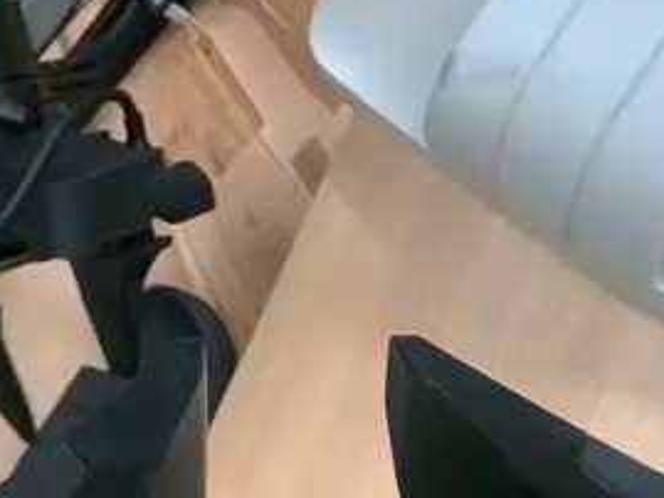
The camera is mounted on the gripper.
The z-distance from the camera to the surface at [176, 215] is thirty-four centimetres.
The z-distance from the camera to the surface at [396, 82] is thirty centimetres.
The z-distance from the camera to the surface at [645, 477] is seven centimetres.
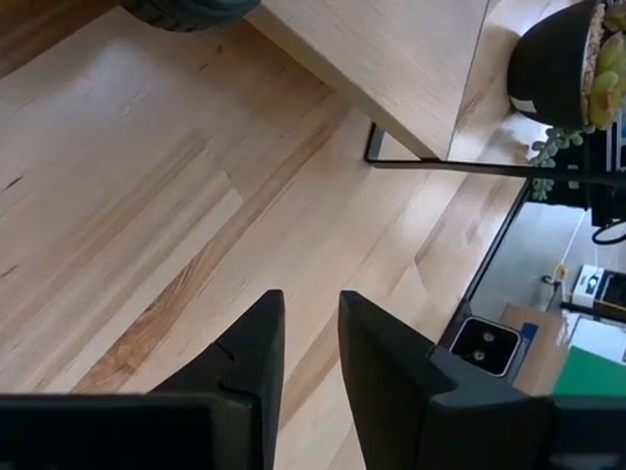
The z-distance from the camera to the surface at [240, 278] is twenty centimetres.
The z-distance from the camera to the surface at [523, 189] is forty-six centimetres.
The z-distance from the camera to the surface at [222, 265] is nineteen centimetres.
